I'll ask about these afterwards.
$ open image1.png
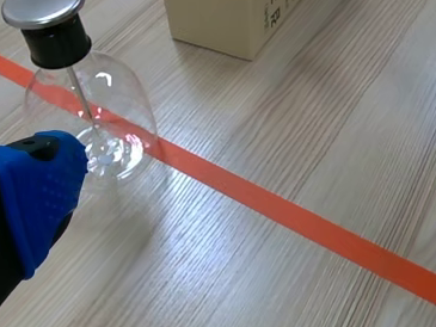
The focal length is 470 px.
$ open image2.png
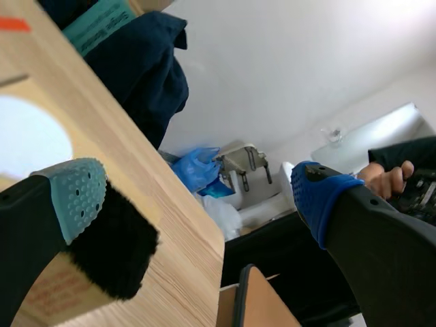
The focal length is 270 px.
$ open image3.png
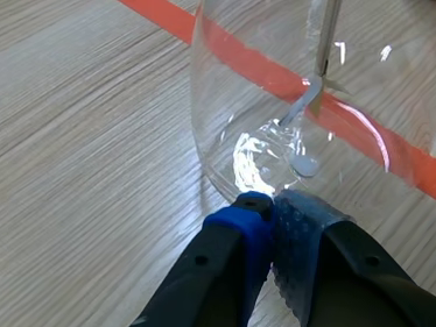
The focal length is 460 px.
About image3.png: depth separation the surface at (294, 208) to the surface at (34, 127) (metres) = 0.11
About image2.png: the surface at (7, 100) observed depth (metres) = 0.19
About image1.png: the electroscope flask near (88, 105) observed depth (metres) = 0.33
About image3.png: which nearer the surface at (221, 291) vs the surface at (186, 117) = surface at (221, 291)
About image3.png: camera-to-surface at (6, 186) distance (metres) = 0.20
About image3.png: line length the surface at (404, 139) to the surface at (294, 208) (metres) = 0.11
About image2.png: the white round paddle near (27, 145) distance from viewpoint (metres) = 0.19
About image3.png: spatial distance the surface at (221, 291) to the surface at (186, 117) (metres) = 0.14
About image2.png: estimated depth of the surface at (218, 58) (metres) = 1.32
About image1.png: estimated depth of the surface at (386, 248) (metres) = 0.33
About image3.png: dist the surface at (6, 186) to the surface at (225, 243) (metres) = 0.14
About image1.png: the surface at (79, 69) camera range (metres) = 0.31
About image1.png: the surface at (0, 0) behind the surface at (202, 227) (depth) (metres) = 0.21
